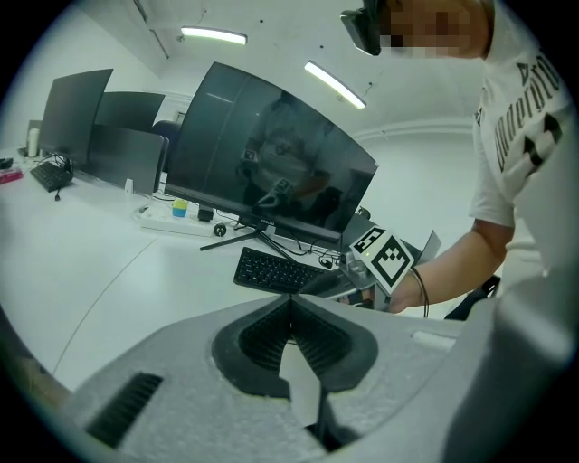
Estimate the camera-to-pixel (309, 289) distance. 21.6 centimeters
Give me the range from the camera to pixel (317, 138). 34.8 centimeters
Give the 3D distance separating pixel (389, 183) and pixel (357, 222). 222.9 centimeters
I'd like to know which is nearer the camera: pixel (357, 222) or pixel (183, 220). Pixel (183, 220)
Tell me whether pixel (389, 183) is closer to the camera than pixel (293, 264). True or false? False
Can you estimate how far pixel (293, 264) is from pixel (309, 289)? 20.8 centimeters
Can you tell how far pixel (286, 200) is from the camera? 40.7 centimeters
